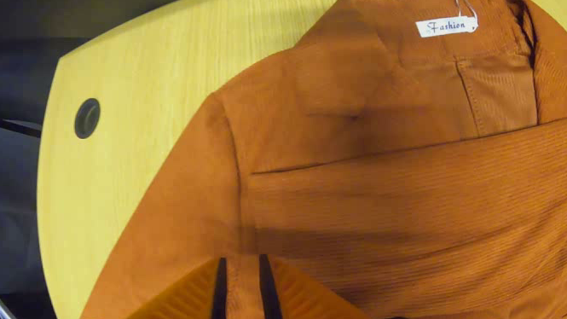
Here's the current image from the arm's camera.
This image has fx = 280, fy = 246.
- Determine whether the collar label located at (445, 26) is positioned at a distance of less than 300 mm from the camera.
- yes
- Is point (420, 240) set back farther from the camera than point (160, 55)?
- no
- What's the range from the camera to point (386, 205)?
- 164 mm
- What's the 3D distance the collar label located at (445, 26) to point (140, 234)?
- 332 mm
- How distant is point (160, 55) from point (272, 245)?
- 242 mm
